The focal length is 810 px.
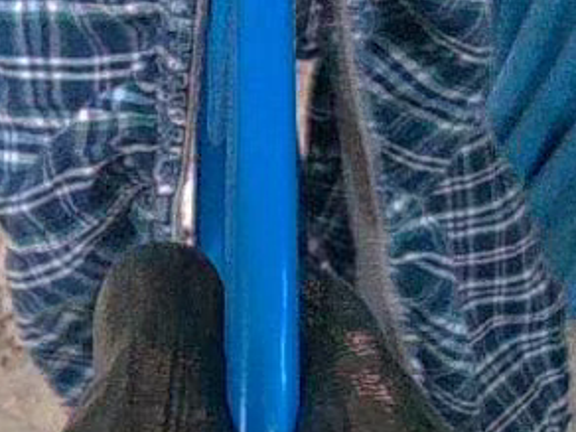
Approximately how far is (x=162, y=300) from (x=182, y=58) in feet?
0.23

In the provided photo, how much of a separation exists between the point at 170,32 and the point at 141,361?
0.283ft

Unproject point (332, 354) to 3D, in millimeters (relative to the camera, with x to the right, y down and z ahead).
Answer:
(4, 13, 74)

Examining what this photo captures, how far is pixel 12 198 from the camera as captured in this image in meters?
0.16

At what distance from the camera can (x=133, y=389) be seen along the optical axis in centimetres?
6.6

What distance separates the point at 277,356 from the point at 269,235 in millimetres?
13

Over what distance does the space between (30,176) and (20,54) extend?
0.084ft

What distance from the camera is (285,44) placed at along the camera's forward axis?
9.9 cm

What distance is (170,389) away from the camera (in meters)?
0.07

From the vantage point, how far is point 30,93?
0.16m

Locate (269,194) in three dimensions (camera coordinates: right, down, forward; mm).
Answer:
(-2, -2, 83)

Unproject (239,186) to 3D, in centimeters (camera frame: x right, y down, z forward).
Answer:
(-0.5, -0.3, 8.5)

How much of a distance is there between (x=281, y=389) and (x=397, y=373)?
0.01m

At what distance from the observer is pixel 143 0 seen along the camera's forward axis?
0.489 ft

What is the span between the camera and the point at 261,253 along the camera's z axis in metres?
0.08

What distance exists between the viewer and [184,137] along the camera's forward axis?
13.7 cm

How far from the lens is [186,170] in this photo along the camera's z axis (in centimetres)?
13.4
